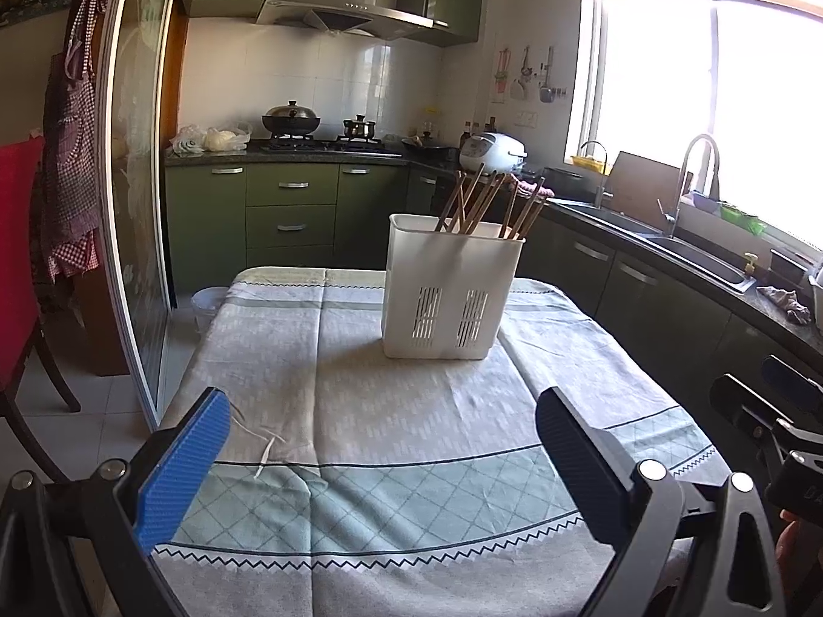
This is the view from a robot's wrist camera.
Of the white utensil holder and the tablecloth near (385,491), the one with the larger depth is the white utensil holder.
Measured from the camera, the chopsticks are 13.9in away.
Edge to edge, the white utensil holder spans 5.4in.
